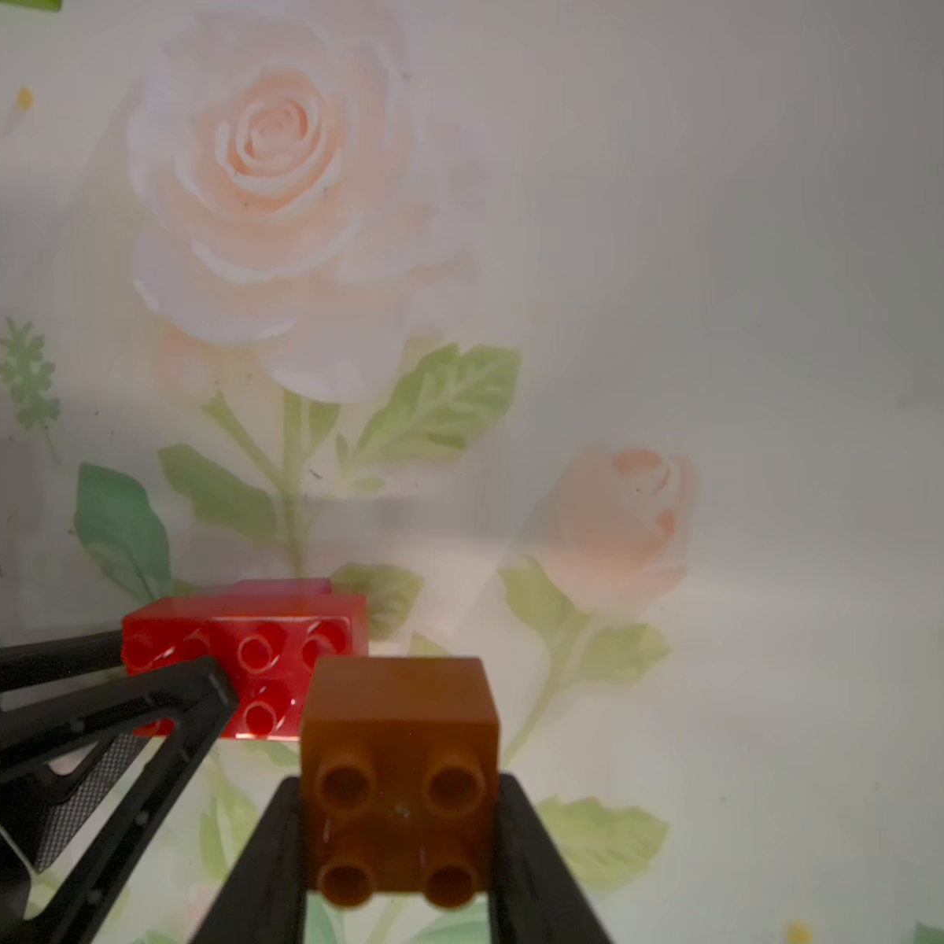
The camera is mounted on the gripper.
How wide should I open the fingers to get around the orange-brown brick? 31mm
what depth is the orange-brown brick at 83mm
